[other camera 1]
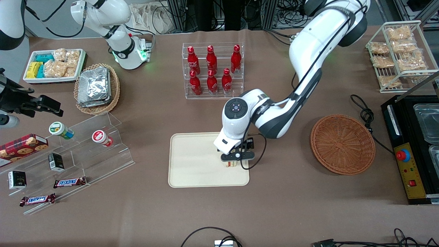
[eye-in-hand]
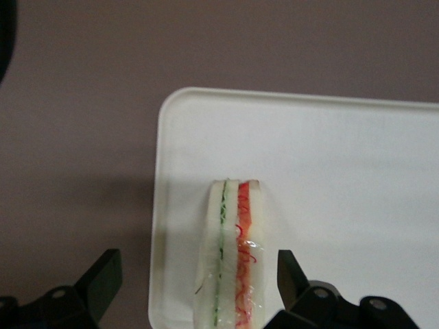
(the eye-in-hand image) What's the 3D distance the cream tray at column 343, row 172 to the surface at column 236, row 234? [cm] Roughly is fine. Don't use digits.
fourteen centimetres
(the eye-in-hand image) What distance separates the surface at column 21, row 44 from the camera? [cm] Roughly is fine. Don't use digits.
twenty-eight centimetres
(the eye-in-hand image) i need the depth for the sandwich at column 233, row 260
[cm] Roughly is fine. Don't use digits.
twenty-one centimetres
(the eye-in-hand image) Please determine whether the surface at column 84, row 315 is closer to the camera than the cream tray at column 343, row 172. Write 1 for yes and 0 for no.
1
